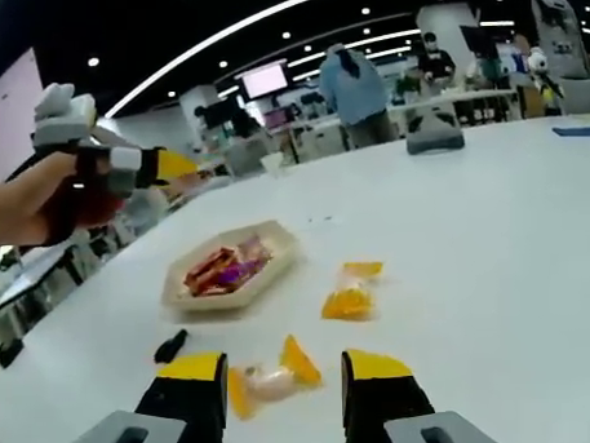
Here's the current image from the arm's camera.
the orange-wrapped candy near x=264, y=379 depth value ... 0.179 metres.
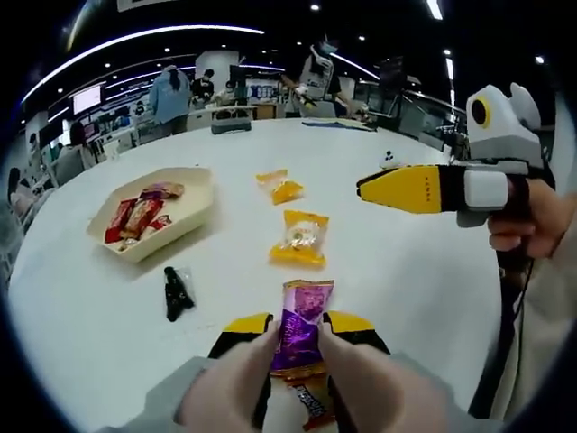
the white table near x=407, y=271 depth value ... 0.180 metres.
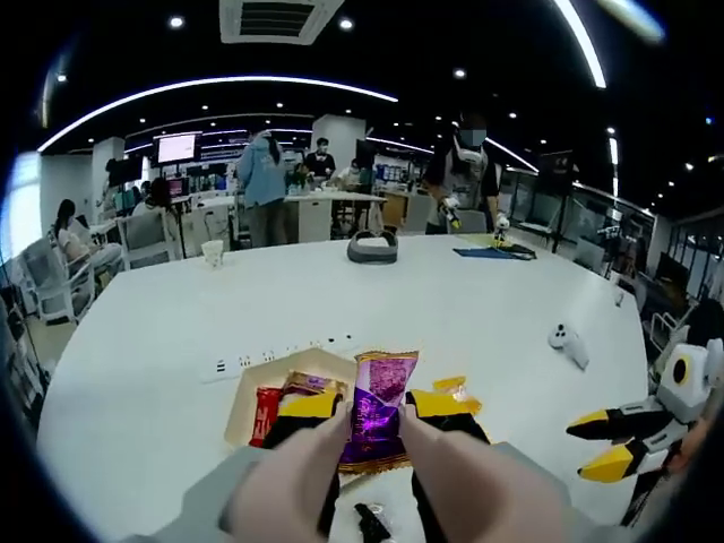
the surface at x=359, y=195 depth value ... 3.351 metres.
